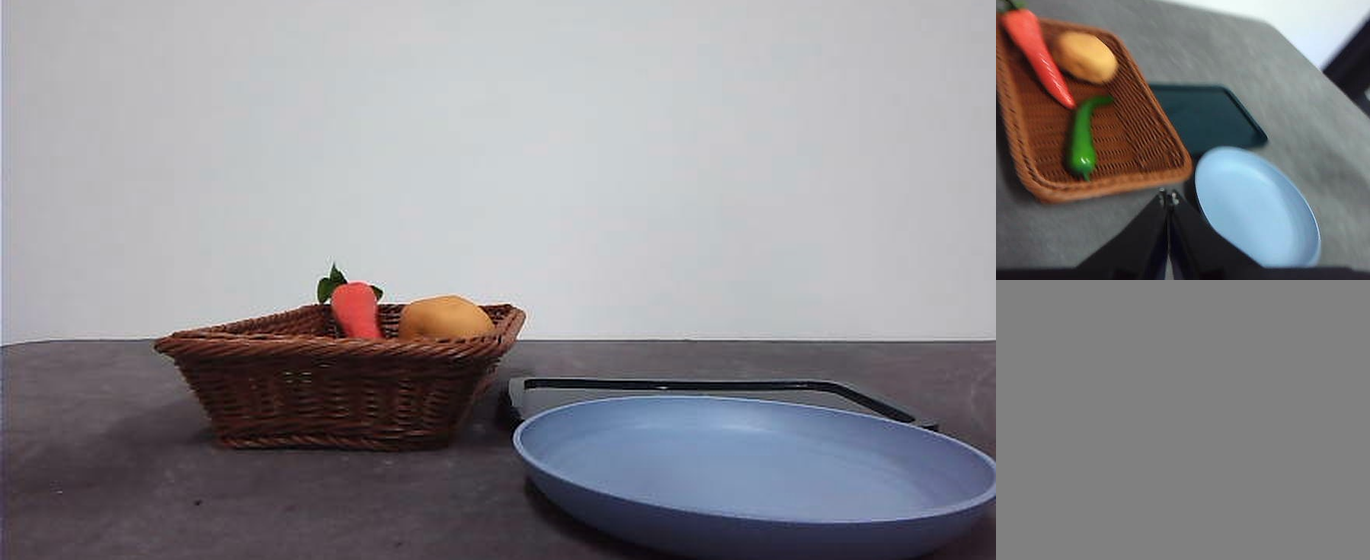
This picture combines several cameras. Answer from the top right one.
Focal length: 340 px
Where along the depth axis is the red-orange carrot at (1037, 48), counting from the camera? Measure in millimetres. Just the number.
422
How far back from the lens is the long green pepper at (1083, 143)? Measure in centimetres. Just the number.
38.1
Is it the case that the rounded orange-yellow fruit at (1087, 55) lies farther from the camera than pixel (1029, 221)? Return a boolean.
true
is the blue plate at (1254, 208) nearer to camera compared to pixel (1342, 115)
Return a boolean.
true
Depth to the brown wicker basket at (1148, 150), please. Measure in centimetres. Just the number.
44.3
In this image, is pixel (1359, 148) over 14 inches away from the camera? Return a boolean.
true
